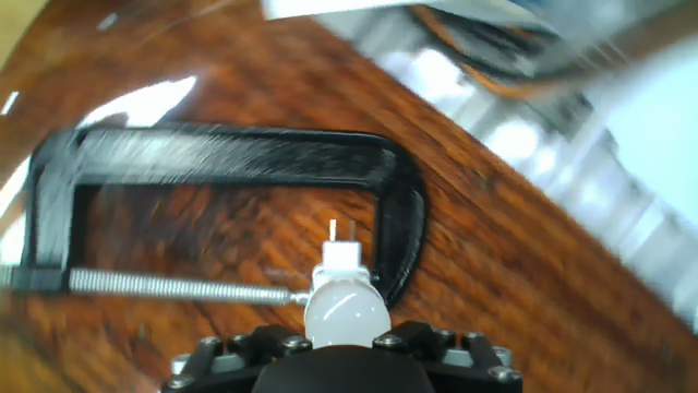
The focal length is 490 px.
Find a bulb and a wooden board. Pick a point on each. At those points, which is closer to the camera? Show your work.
Bulb: at (347, 317), depth ≈ 28.2 cm
Wooden board: at (519, 282), depth ≈ 38.9 cm
Depths: 28.2 < 38.9
Answer: bulb
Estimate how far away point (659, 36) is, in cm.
39.1
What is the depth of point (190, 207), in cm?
37.9
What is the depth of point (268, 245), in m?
0.382
